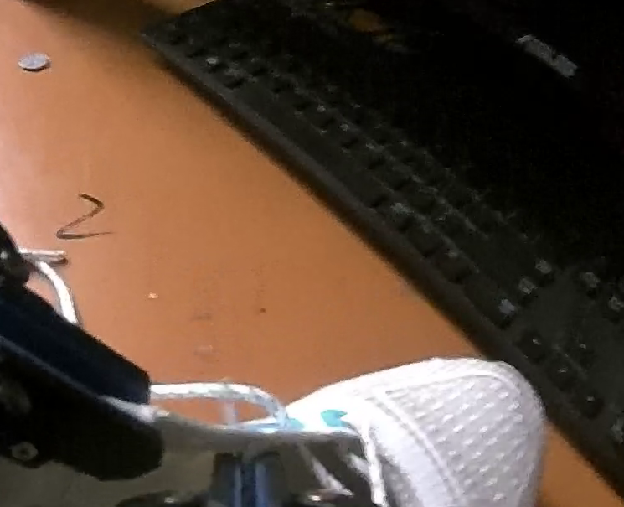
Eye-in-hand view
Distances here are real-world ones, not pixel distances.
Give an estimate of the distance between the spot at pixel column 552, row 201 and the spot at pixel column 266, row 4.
Estimated: 23.0 cm.
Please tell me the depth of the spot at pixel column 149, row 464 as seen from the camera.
Its depth is about 12.7 cm.
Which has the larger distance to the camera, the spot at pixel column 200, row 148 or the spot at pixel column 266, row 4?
The spot at pixel column 266, row 4 is the more distant one.
